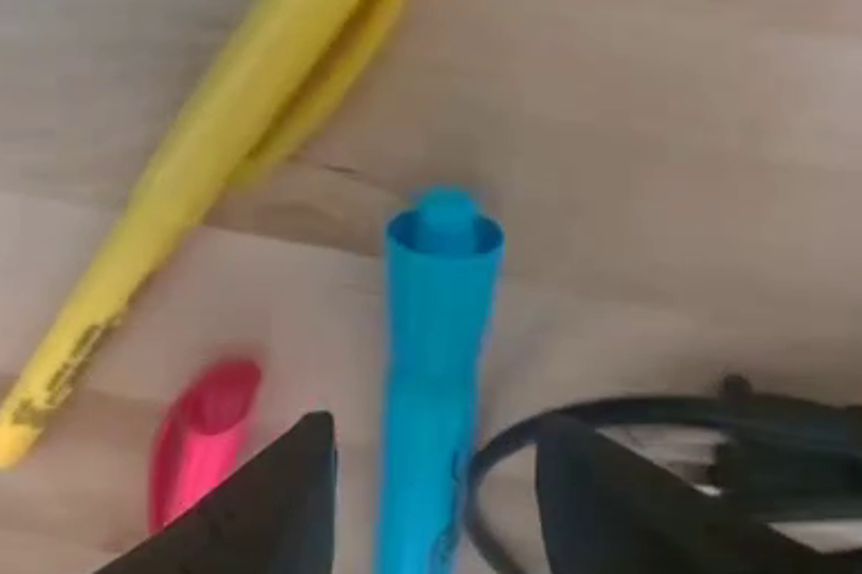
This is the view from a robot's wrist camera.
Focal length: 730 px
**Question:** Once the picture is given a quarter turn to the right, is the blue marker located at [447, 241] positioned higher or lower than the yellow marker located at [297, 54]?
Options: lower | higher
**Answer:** lower

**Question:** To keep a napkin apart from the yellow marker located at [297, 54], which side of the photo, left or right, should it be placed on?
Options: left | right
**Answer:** right

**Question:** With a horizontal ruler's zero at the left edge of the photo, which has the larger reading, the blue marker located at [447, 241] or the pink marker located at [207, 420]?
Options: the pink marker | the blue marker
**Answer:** the blue marker

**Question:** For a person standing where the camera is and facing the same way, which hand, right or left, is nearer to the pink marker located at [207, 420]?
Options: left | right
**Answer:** left

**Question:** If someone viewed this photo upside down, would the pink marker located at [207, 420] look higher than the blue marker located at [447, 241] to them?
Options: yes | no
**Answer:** yes

